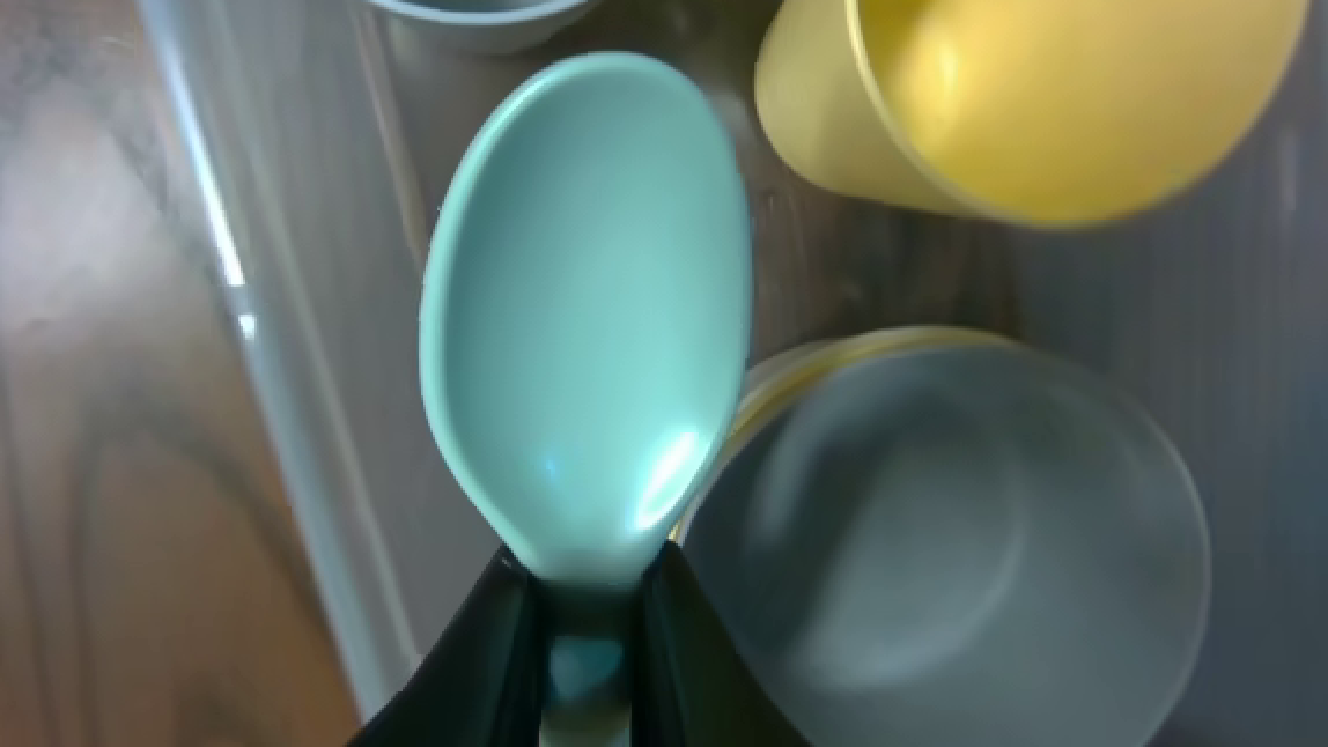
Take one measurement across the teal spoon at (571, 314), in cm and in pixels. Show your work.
True size ≈ 3.3 cm
Edge pixels: (421, 296), (747, 337)
Size in the image = √((747 - 421)² + (337 - 296)²) = 329 px
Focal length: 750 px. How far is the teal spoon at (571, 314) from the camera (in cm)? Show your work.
Depth = focal length · true size / size in the image = 750 · 3.3 / 329 = 7.5 cm
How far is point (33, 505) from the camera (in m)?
0.211
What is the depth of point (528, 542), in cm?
7.6
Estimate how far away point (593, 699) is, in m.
0.081
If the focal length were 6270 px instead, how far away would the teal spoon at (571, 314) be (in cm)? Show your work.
Depth = focal length · true size / size in the image = 6270 · 3.3 / 329 = 62.9 cm
